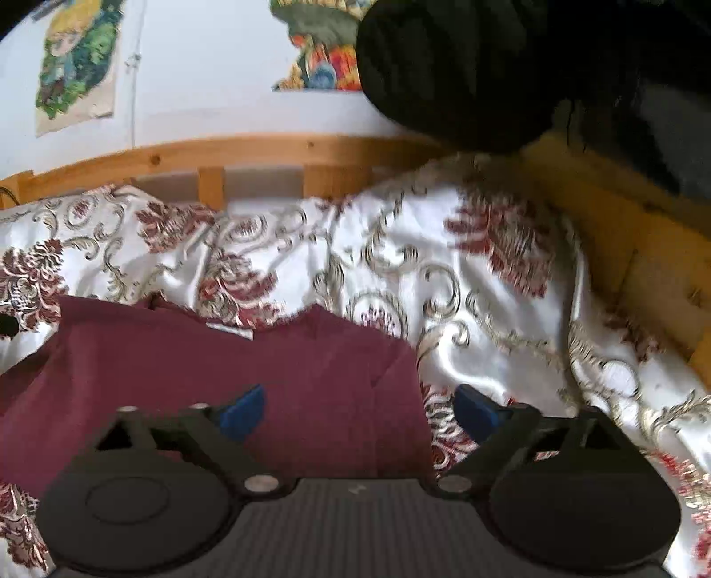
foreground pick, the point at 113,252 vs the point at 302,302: the point at 302,302
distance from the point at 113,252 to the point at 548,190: 0.69 m
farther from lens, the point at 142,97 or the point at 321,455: the point at 142,97
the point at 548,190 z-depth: 0.42 m
